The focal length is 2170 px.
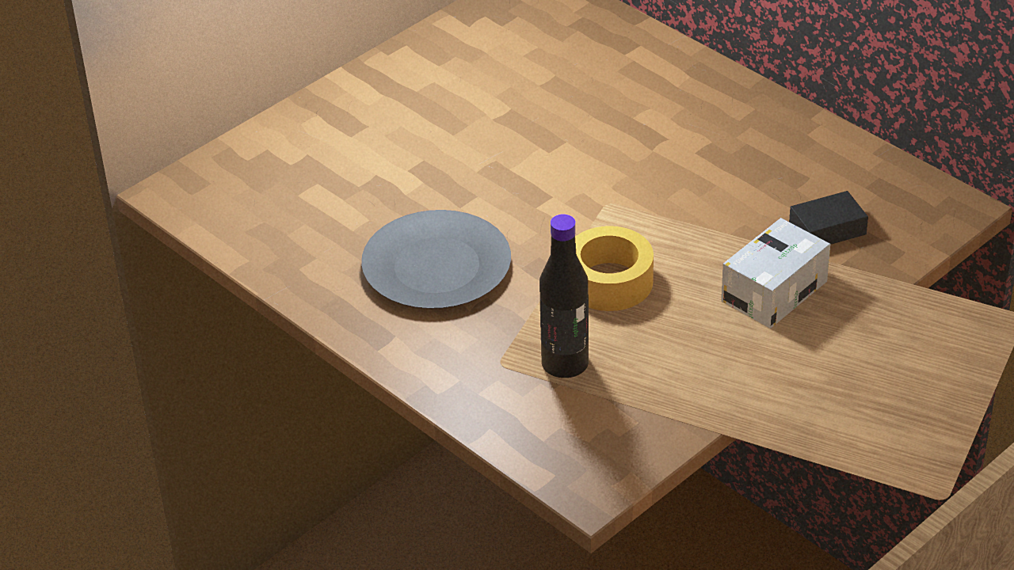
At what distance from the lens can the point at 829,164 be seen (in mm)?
3041

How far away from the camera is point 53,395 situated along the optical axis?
402.7 centimetres

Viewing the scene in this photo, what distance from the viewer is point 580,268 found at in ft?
8.674

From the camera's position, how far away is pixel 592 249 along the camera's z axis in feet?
9.427

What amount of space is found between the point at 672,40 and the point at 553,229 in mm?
764

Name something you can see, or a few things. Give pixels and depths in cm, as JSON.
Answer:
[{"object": "box", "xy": [831, 218], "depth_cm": 290.2}, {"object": "bottle", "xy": [564, 304], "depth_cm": 265.2}]

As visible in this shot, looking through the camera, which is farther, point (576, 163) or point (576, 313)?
point (576, 163)

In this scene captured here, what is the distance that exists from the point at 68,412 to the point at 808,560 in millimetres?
1371

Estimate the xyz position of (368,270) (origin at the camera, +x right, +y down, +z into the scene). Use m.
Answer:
(-0.183, -0.019, 2.877)

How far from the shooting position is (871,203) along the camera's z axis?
117.14 inches

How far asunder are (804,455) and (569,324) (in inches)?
12.84

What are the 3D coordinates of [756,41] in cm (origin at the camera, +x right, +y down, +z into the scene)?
(36.5, -35.5, 317.2)

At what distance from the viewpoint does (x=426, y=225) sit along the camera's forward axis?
2950mm

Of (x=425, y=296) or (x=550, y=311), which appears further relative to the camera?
(x=425, y=296)

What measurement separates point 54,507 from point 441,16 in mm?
1164

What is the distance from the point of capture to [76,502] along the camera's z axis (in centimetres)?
382.3

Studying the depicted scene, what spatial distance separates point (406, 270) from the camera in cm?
289.2
